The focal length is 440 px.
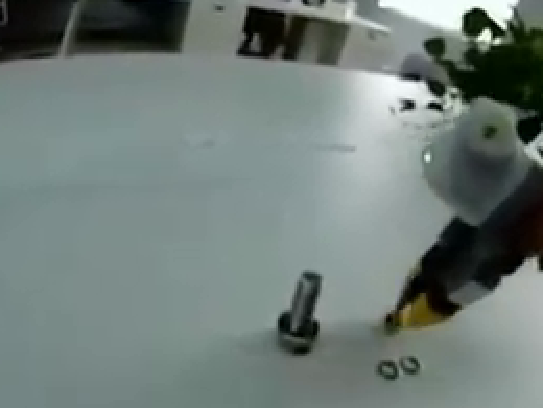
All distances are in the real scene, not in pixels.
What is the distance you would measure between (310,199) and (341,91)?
2.019 feet

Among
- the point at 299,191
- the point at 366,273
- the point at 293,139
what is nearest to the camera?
the point at 366,273

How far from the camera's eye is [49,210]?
464 mm

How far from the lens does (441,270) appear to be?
0.340 meters

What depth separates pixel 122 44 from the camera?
4189 mm

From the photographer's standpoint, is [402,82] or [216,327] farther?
[402,82]

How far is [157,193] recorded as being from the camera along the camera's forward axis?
524 millimetres

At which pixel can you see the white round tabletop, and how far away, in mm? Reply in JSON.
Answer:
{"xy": [53, 319], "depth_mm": 335}

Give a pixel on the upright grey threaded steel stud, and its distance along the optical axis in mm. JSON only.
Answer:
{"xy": [303, 312], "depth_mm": 336}

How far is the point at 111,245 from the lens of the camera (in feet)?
1.404

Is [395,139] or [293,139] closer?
[293,139]

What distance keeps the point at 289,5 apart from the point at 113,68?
260.0cm

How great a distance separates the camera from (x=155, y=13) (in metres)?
4.604

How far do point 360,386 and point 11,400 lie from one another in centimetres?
27.6

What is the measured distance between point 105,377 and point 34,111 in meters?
0.577

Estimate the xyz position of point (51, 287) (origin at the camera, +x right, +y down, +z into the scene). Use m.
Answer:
(-0.205, 0.065, 0.365)

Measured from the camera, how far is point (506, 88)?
35.35 inches

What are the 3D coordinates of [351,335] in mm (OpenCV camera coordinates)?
(70, 116, 375)

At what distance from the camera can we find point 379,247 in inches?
19.83
